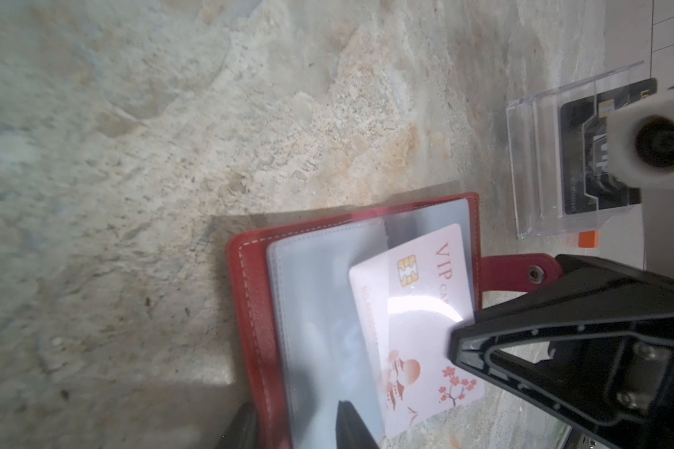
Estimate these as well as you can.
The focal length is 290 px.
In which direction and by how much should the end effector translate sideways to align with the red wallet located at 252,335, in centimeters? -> 1.4 cm to the left
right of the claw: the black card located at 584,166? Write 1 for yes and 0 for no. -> 1
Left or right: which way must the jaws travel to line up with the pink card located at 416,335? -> Right
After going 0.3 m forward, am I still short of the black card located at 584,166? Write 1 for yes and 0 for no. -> 0
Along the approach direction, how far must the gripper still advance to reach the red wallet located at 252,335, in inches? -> 0.4 in
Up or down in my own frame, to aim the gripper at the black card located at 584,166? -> Up
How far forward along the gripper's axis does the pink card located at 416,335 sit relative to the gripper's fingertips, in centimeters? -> 4.3 cm
